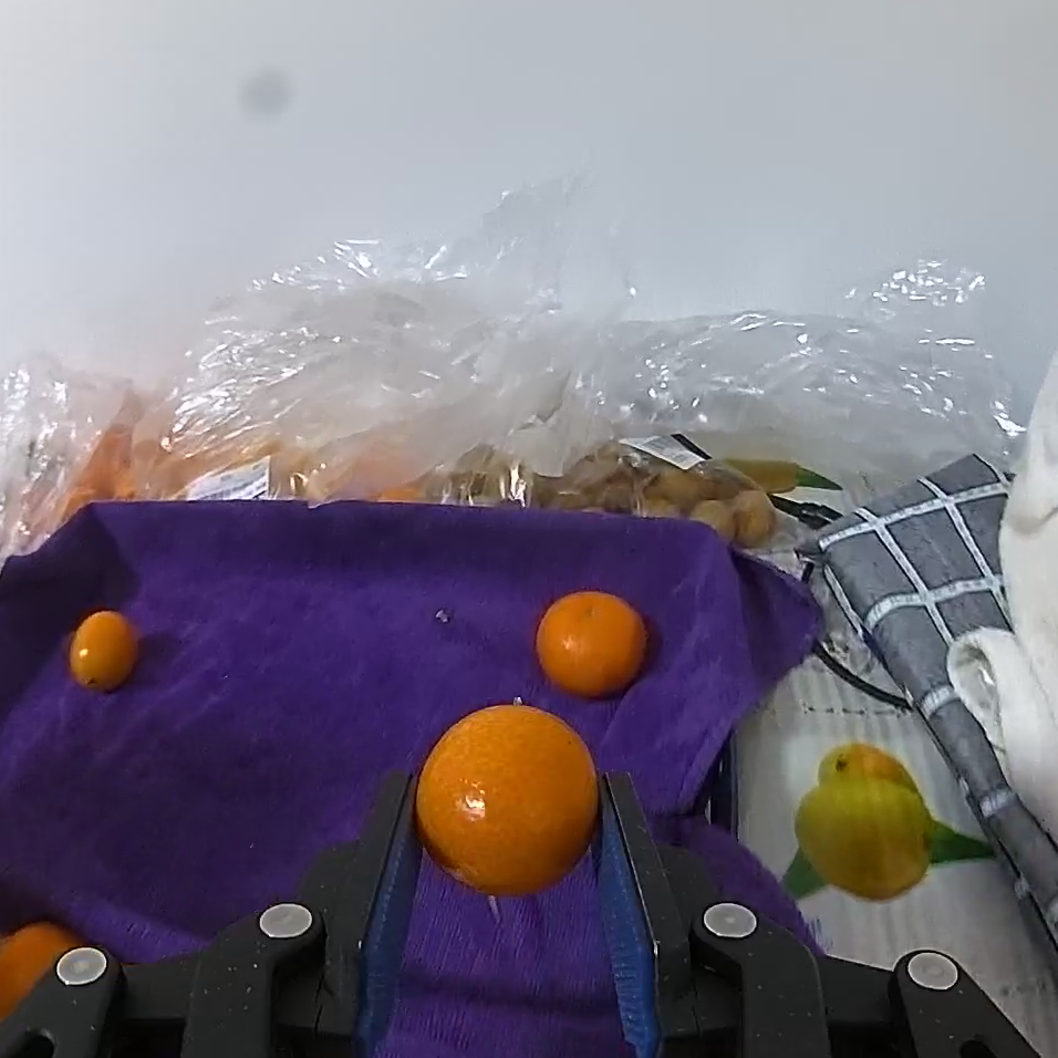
Operator: How wide is the large orange near 508,786 from the gripper's point of view? Answer in a sentence.
Robot: The large orange near 508,786 is roughly 2.9 cm across.
Operator: Can you tell how far the purple towel is from the camera? Answer in a sentence.
Robot: From where the picture was taken, the purple towel is about 28.0 cm away.
Operator: Depth to the large orange near 508,786, please. Answer in a sentence.
Robot: Relative to the camera, the large orange near 508,786 sits at a depth of 10.2 cm.
